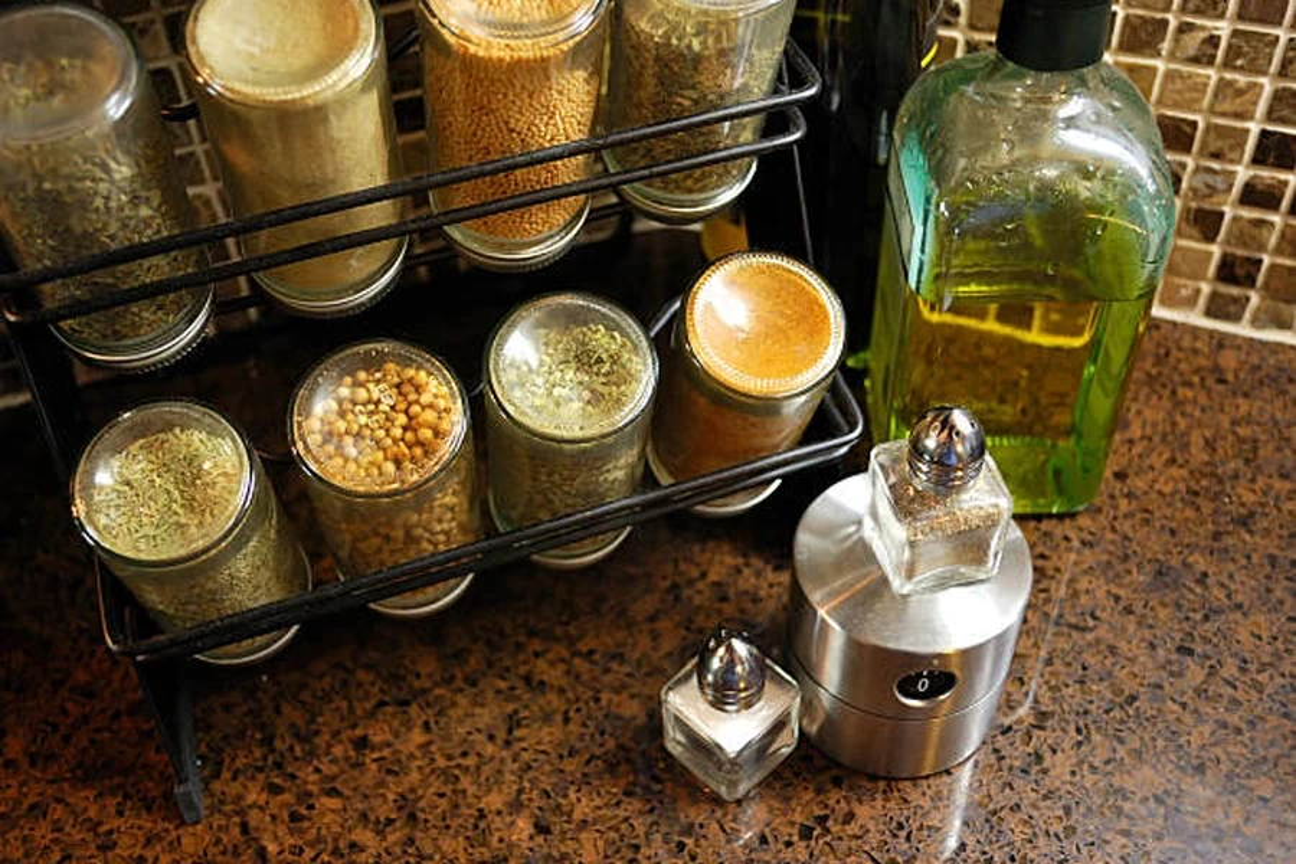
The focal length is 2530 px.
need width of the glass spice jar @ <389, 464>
42 mm

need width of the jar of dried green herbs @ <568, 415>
41 mm

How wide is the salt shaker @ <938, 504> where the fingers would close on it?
35 mm

